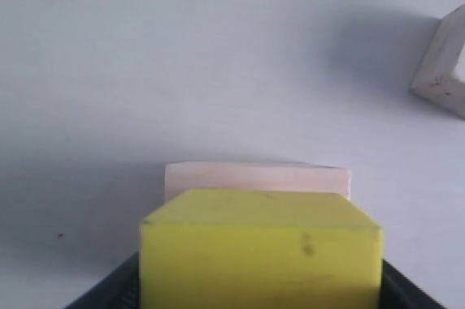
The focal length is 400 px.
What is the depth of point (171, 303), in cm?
10.0
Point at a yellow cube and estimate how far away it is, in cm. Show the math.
Location: (261, 280)
Opposite edges: (141, 289), (378, 289)
Apparent span = 378 - 141 = 237 px
True span: about 5.8 cm
Depth = focal length * true span / apparent span = 400 * 5.8 / 237 = 9.8 cm
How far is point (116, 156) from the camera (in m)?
0.241
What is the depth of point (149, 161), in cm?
24.3
